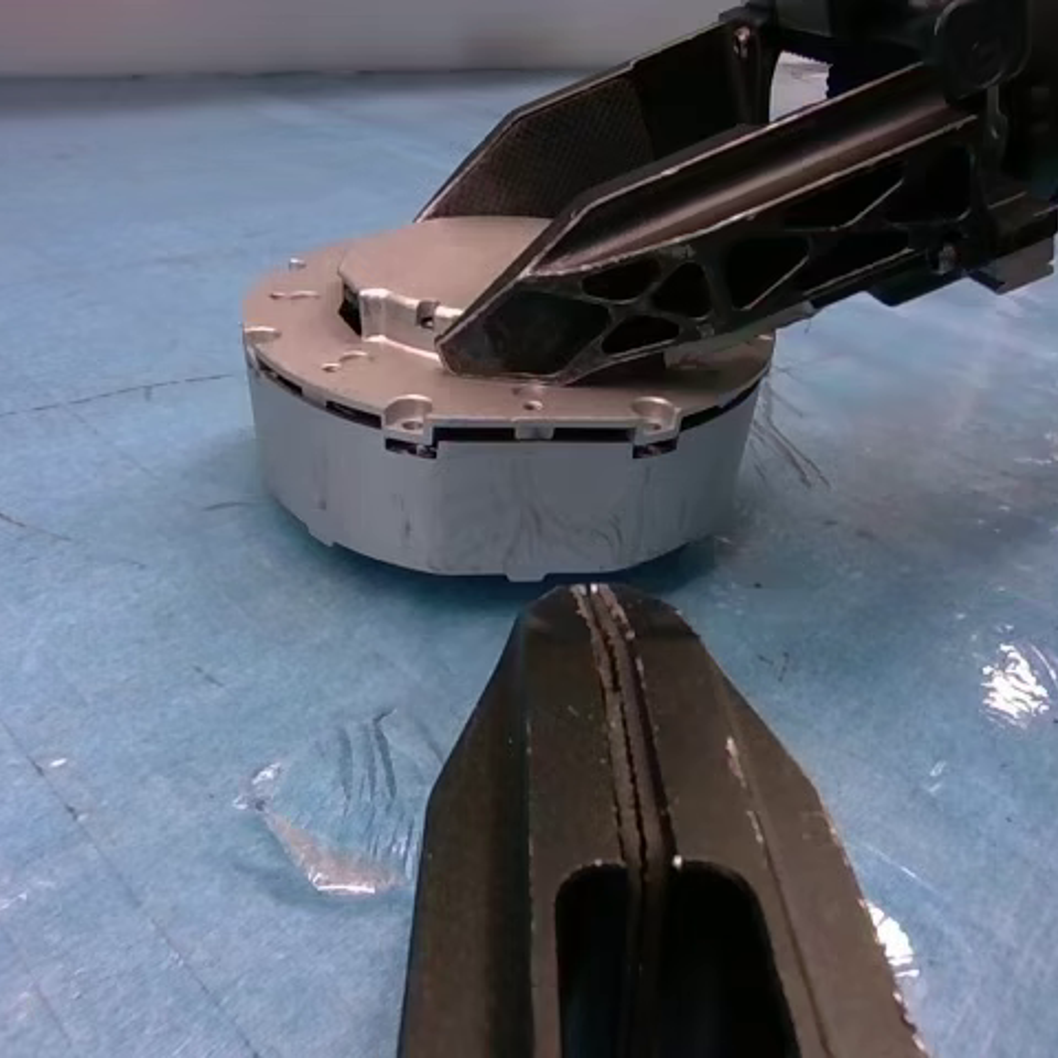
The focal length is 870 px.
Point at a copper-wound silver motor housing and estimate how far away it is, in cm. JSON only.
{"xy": [415, 463], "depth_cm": 12.7}
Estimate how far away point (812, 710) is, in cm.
13.1
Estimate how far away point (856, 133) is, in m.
0.112
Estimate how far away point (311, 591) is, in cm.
14.6
